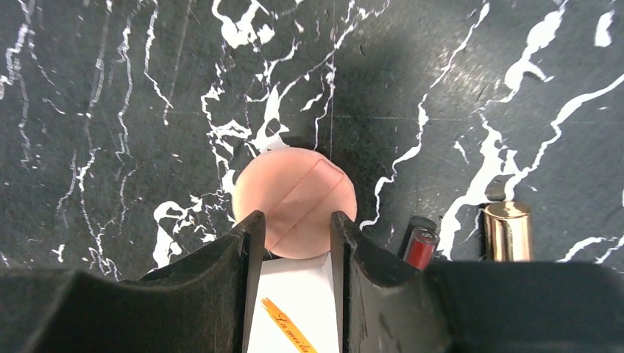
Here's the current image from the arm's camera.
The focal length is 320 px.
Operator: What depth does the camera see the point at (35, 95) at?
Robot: Close to 17.6 cm.
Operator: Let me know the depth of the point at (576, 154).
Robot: 13.0 cm, roughly.
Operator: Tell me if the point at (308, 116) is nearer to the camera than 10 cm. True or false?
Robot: False
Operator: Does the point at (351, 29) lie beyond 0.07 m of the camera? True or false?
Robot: True
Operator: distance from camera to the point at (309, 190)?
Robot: Roughly 14.5 cm.
